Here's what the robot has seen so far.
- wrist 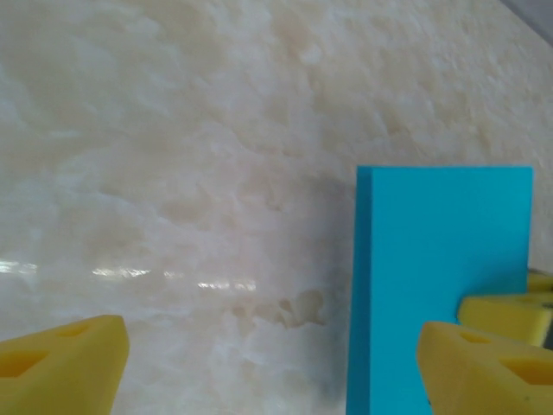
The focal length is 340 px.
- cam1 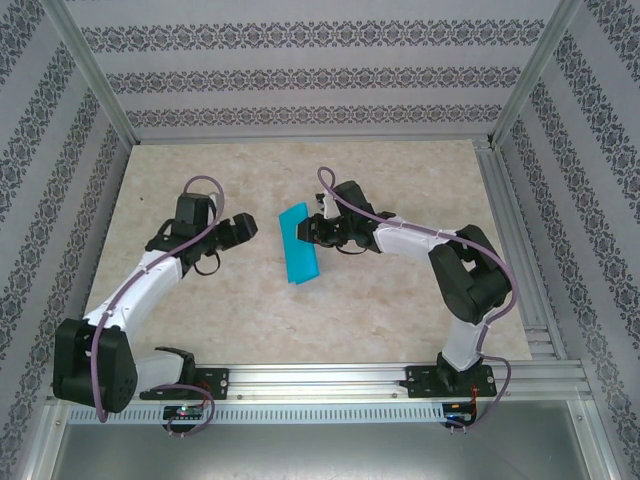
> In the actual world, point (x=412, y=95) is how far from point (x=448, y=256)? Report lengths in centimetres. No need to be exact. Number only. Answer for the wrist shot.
23
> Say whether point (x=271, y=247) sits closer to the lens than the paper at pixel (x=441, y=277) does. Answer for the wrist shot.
no
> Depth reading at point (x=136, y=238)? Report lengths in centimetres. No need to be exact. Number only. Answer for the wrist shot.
20
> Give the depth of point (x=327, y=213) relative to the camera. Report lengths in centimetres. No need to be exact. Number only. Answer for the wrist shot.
27
